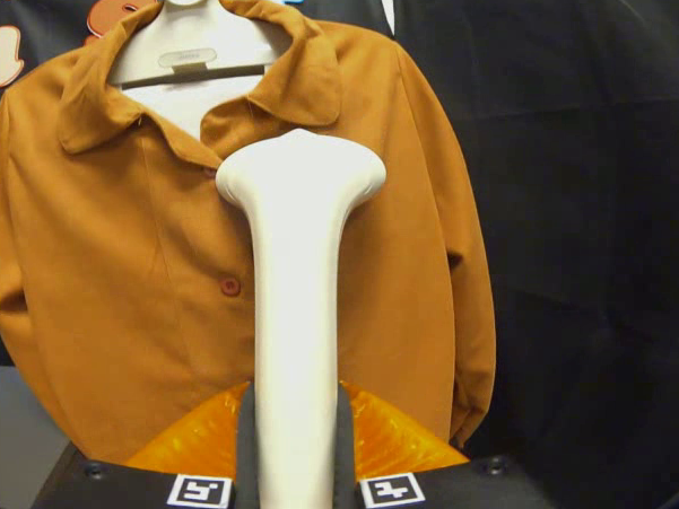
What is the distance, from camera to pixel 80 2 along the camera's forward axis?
0.54m

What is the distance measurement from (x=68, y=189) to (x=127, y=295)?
0.335 ft

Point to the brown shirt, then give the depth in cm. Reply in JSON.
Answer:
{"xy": [110, 256], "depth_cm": 22.7}

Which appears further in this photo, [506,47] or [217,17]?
[506,47]

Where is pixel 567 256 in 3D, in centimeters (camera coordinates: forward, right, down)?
(54.7, 39.2, 1.3)

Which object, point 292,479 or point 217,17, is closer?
point 292,479

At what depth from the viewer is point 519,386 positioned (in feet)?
2.16

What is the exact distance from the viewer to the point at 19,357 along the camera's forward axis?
20.7cm

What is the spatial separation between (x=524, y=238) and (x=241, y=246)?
0.57 metres

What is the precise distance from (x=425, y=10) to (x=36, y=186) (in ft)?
3.26

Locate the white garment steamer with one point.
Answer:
[298, 278]

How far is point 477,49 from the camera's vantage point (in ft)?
2.09

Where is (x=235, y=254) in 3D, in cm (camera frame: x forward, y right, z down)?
(24.4, -7.0, 0.1)

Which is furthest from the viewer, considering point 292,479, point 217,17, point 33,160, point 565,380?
point 565,380

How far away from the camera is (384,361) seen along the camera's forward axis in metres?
0.30

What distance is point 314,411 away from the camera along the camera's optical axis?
109 millimetres

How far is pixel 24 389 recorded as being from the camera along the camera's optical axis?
0.31 m

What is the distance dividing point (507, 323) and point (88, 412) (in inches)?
28.34

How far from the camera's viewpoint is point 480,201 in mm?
746
